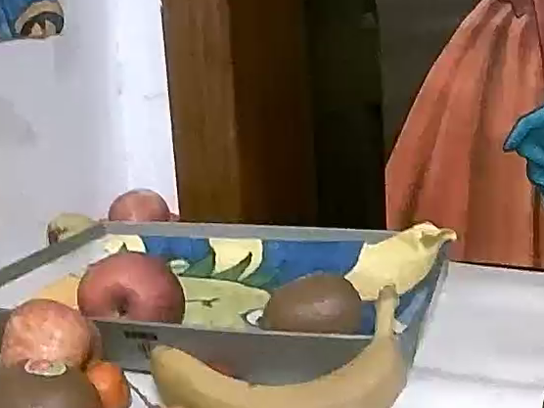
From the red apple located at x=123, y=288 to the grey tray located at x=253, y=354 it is 10.1 cm.
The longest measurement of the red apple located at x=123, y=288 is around 6.9 cm.
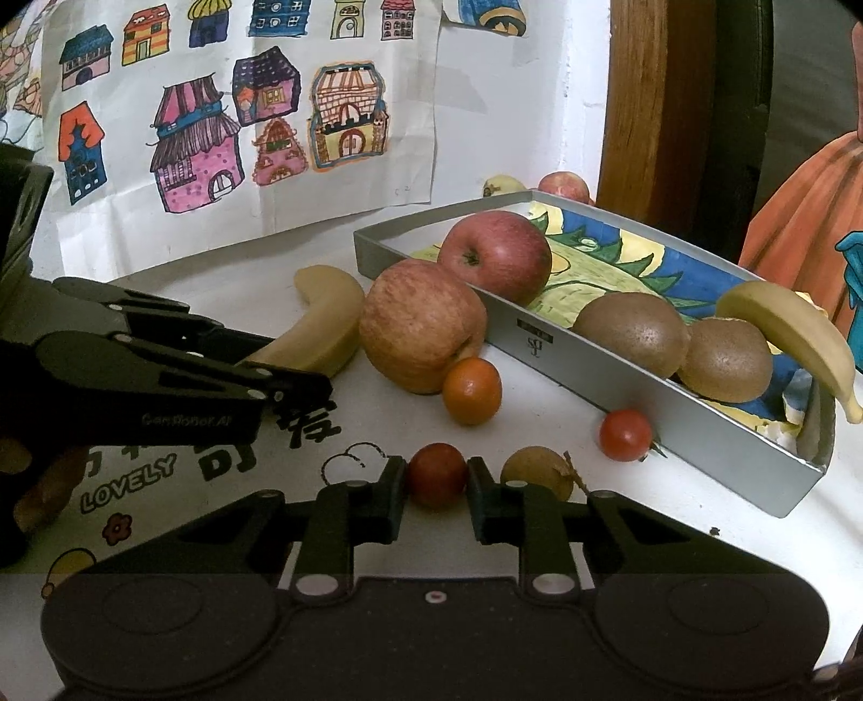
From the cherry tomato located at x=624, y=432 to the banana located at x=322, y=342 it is 15.9 cm.
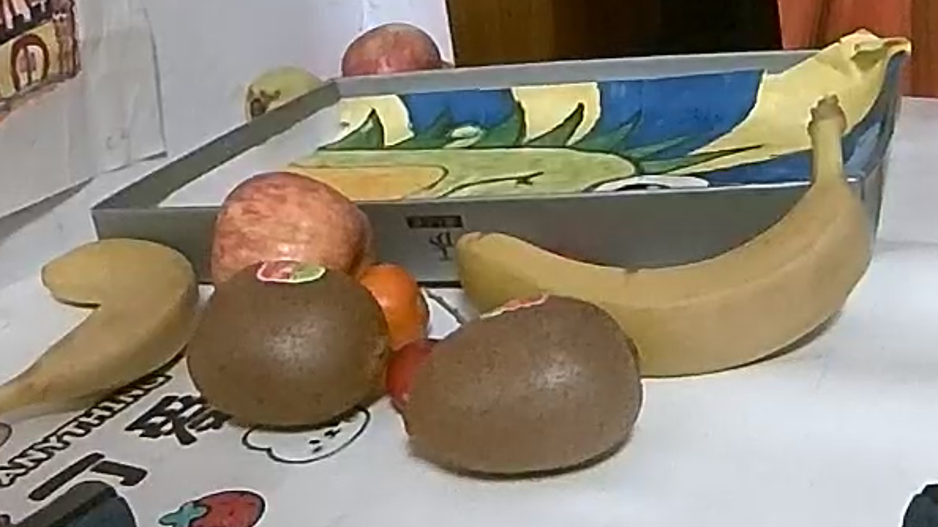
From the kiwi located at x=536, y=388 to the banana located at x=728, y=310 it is 7.9 cm.
